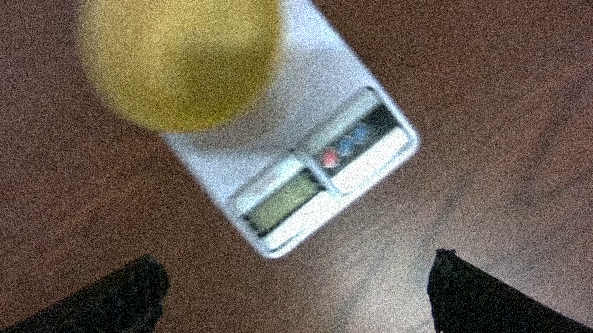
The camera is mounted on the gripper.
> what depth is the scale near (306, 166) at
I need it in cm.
Maybe 22.9 cm.
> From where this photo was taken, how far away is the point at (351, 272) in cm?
The camera is 24.7 cm from the point at (351, 272).
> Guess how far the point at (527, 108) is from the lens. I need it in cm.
About 23.4 cm.
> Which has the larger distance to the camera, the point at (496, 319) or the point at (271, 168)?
The more distant is the point at (271, 168).
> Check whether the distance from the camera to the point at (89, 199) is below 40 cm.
Yes
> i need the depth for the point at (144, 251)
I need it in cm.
That's 26.1 cm.
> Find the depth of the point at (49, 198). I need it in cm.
26.8 cm or so.
